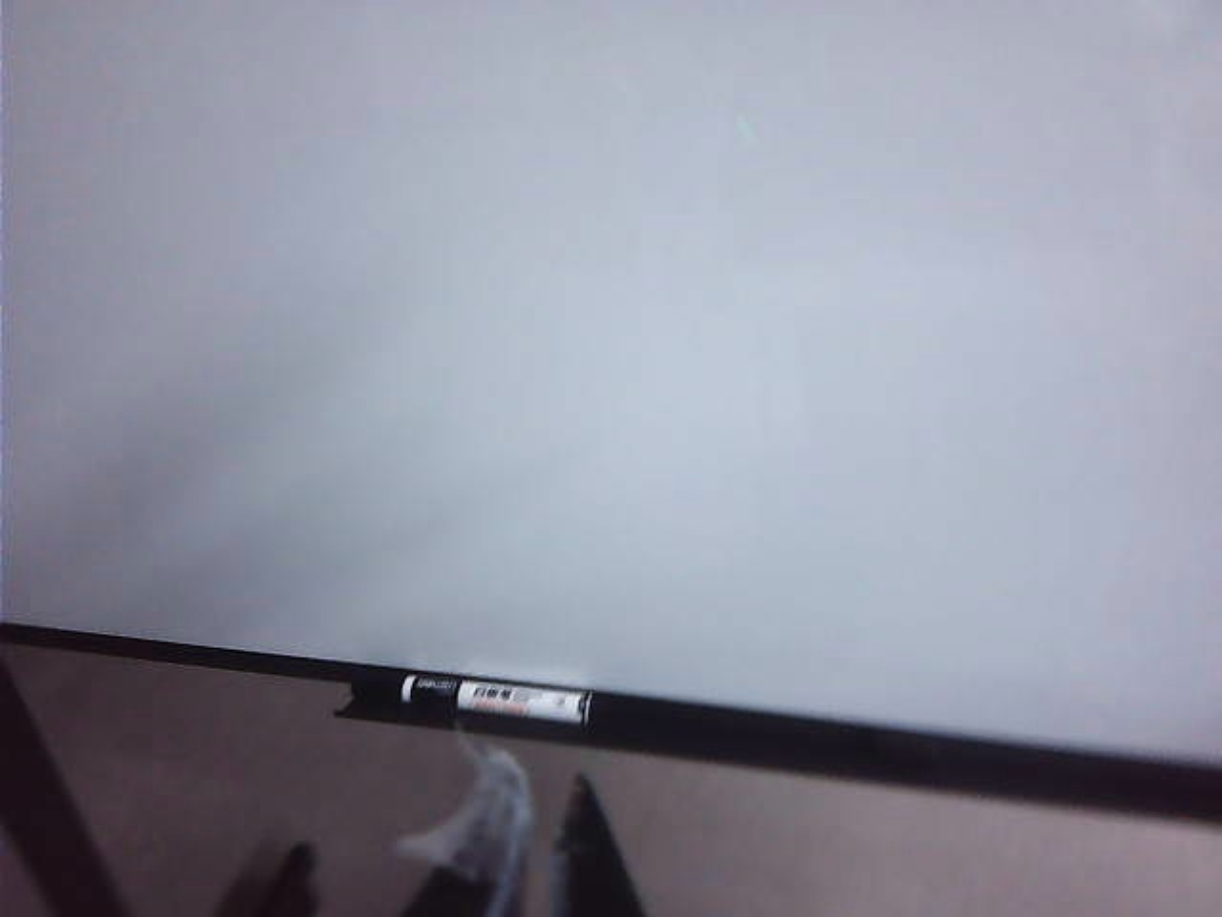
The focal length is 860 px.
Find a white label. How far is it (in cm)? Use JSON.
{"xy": [478, 696], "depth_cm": 48.3}
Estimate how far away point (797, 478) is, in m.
0.413
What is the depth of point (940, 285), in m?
0.359
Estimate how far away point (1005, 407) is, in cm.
37.1
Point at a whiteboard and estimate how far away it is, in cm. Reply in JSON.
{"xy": [739, 354], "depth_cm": 39.2}
